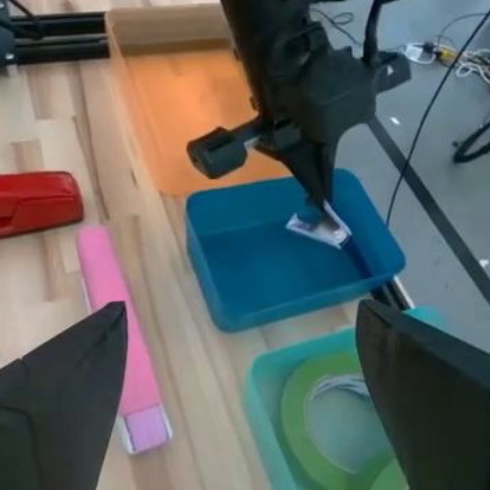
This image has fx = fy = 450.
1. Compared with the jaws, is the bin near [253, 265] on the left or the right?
The answer is right.
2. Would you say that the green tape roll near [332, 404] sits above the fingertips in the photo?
No.
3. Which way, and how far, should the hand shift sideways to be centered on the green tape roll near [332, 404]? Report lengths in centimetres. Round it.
It's 10 centimetres to the right.
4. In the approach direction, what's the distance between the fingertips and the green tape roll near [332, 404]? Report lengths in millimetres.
Estimated 226 millimetres.
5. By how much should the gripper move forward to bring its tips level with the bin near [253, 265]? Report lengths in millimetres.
Around 332 millimetres to go.
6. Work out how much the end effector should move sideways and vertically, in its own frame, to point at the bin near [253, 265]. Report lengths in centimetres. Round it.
It's 4 centimetres to the right and 13 centimetres down in the gripper's frame.
